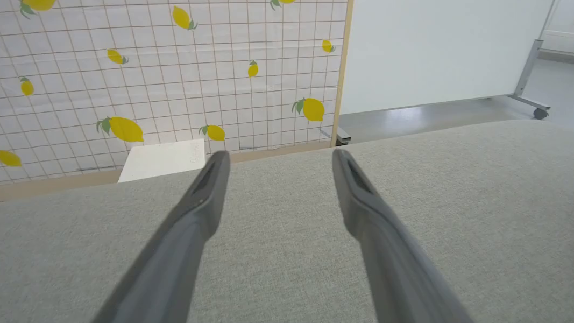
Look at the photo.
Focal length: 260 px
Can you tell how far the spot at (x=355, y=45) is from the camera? 979mm
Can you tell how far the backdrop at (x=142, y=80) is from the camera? 664mm
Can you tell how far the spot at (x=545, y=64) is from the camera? 2127mm
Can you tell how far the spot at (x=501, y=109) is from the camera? 1354mm
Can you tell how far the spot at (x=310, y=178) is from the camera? 324mm
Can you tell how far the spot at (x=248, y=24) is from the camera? 670mm
